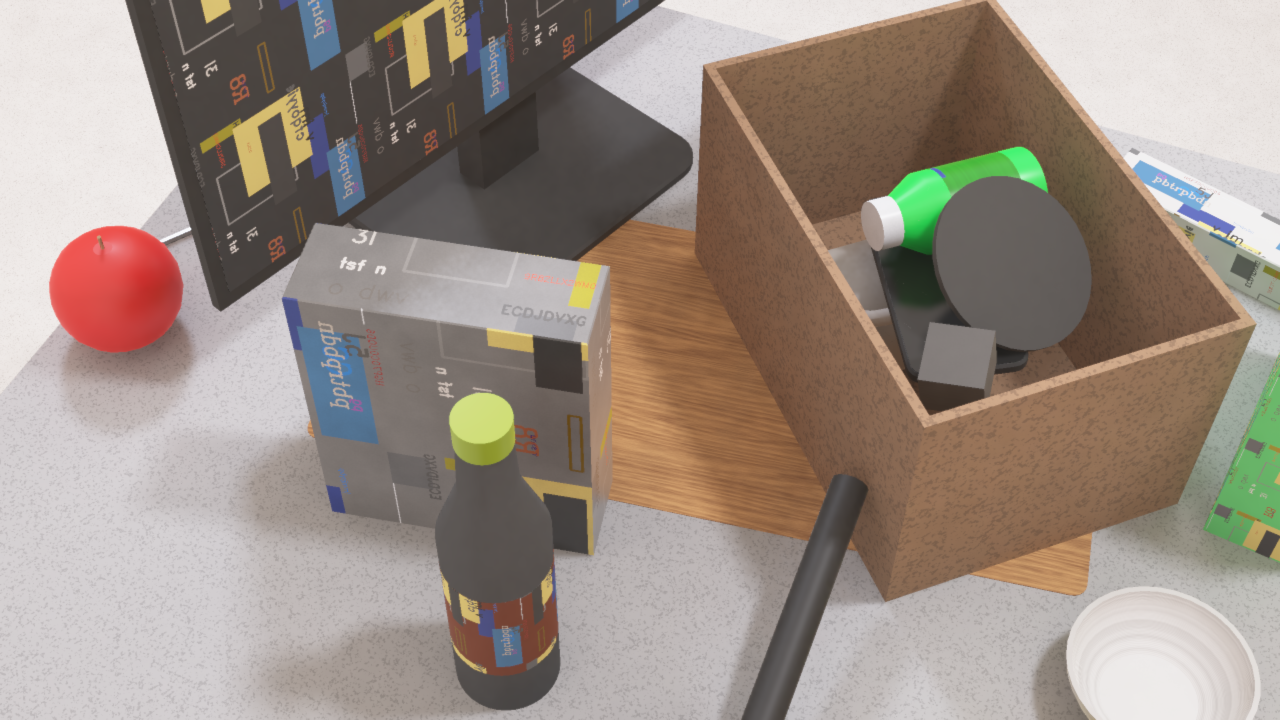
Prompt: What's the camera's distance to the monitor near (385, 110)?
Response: 41.3 inches

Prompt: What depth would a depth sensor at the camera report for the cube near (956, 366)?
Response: 36.2 inches

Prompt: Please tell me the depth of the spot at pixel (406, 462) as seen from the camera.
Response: 38.5 inches

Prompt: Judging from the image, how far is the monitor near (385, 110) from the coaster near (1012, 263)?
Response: 15.5 inches

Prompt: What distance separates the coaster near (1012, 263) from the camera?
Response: 38.3 inches

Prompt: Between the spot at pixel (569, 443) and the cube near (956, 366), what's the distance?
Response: 8.5 inches

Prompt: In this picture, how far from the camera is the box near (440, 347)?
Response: 35.0 inches

